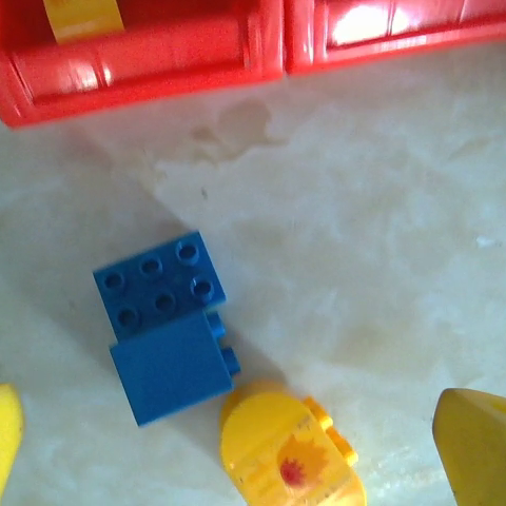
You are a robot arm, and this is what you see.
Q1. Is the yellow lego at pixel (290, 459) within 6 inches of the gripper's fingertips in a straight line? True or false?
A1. True

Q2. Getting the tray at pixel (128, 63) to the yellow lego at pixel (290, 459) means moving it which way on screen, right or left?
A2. Right

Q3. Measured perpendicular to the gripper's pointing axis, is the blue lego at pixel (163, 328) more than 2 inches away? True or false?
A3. False

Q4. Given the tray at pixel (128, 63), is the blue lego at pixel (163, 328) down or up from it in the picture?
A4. Down

